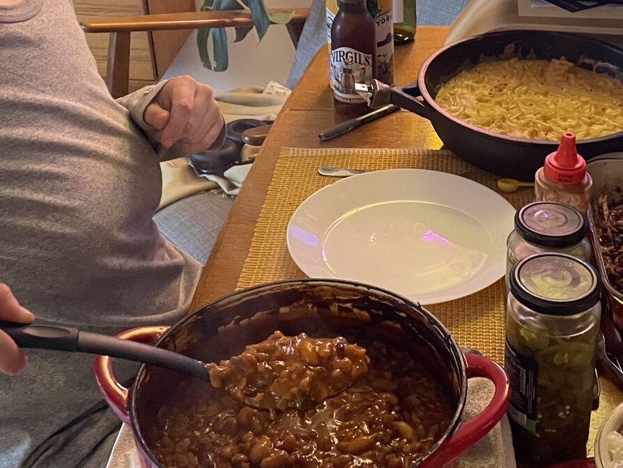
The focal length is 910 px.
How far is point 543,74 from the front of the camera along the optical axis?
4.46 ft

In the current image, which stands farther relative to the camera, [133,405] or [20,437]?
[20,437]

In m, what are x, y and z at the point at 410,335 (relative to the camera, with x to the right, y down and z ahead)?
(0.09, 0.09, 0.83)

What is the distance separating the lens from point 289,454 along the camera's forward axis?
2.48 ft

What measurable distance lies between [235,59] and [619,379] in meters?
2.70

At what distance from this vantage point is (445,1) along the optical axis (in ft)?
6.81

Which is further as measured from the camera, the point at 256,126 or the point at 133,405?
the point at 256,126

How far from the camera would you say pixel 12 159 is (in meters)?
1.13

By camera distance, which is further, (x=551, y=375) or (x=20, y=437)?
(x=20, y=437)

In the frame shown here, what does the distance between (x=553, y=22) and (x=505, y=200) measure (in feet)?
1.39

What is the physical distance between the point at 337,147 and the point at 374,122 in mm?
99

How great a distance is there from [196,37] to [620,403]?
8.37 ft

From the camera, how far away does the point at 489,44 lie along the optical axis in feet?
4.56

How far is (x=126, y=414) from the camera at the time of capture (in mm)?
735

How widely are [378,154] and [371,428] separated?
1.85ft

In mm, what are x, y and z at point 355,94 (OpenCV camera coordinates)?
(68, -216, 1395)

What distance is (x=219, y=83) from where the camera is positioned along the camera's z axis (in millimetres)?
3430

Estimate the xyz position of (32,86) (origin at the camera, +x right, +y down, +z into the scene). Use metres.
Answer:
(-0.35, -0.19, 1.17)

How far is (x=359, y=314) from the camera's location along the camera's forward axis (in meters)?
0.85

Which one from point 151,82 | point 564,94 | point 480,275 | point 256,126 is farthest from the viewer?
point 151,82

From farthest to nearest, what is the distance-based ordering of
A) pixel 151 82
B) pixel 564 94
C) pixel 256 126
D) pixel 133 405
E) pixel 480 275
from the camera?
pixel 151 82 → pixel 256 126 → pixel 564 94 → pixel 480 275 → pixel 133 405

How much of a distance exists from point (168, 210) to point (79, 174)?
34.3 inches

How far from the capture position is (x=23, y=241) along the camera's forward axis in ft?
3.73
